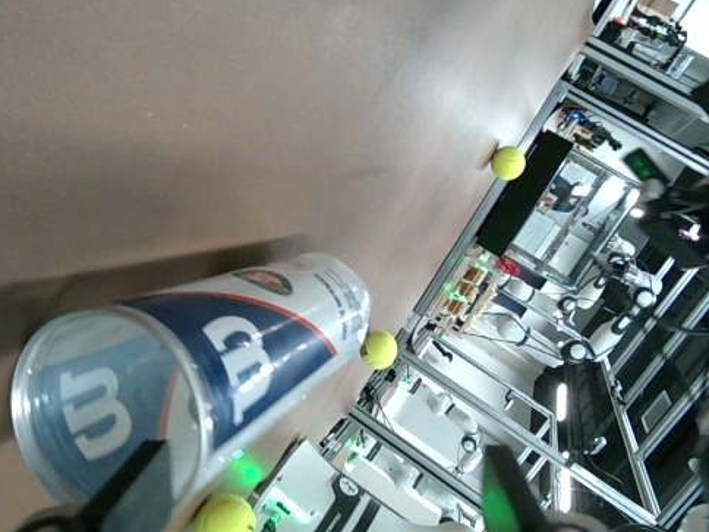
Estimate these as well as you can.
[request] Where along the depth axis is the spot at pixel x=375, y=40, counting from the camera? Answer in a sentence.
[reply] From the lens, the spot at pixel x=375, y=40 is about 30.3 centimetres away.
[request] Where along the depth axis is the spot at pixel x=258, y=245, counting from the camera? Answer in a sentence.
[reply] From the lens, the spot at pixel x=258, y=245 is about 32.4 centimetres away.
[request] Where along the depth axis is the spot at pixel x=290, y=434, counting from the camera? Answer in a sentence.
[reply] From the lens, the spot at pixel x=290, y=434 is about 83.6 centimetres away.
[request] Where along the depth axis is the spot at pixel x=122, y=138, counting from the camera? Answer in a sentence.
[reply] From the lens, the spot at pixel x=122, y=138 is about 17.6 centimetres away.
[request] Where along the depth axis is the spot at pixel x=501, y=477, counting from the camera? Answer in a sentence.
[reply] From the lens, the spot at pixel x=501, y=477 is about 13.3 centimetres away.
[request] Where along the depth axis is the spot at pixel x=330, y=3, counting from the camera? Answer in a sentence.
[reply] From the lens, the spot at pixel x=330, y=3 is about 23.9 centimetres away.
